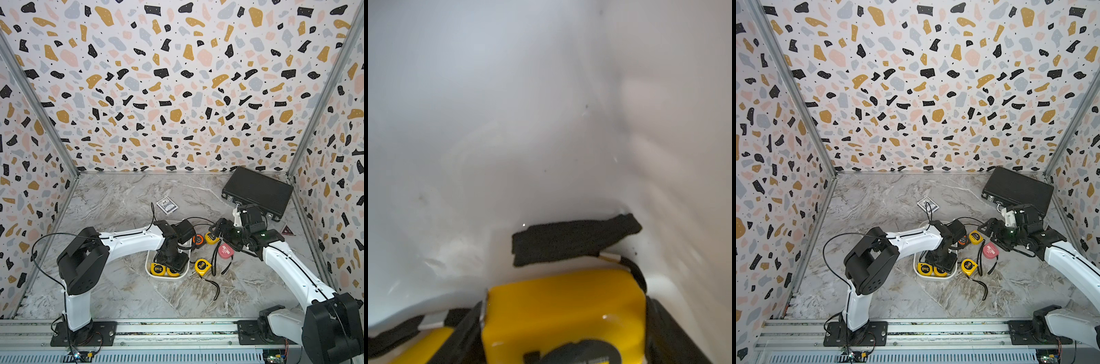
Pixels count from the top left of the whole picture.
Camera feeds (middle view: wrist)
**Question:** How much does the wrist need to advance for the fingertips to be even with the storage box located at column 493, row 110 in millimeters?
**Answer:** 8 mm.

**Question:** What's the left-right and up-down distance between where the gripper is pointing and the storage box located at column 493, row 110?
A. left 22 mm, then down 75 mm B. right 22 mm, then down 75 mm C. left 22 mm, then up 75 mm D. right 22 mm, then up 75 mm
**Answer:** C. left 22 mm, then up 75 mm

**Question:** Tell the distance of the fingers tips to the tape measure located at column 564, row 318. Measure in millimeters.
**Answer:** 18 mm.

